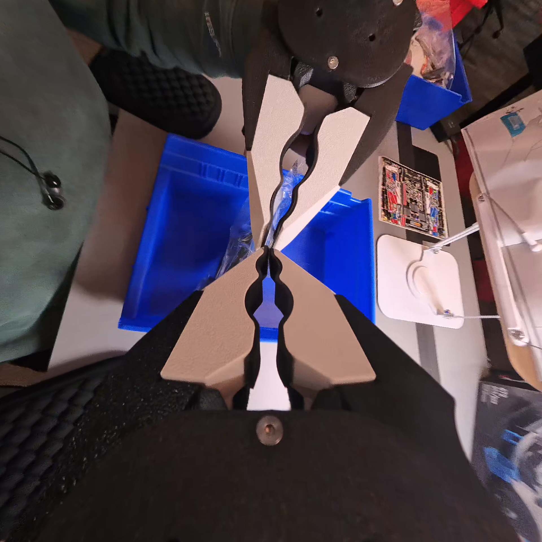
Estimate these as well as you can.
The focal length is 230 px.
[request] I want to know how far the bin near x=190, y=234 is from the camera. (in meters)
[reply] 0.338 meters from the camera.
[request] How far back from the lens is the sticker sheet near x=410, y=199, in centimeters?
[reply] Estimated at 52.1 centimeters.
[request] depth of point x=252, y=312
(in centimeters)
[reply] Roughly 10.1 centimeters from the viewpoint.
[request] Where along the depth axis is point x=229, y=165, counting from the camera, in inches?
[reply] I'd say 11.4 inches.
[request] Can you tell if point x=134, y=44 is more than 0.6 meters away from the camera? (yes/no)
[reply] no
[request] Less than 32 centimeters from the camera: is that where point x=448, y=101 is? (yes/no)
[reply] no
